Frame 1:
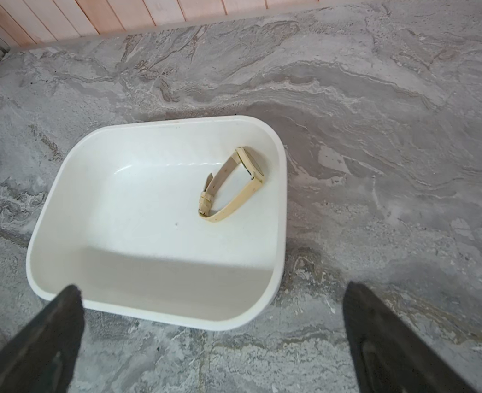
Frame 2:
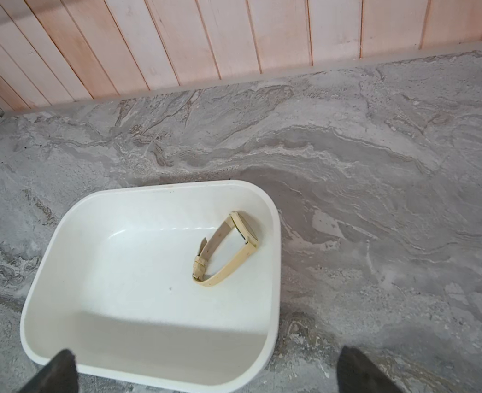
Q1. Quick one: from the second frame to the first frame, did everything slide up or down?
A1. up

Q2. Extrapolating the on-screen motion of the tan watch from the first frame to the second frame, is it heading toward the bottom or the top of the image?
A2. the bottom

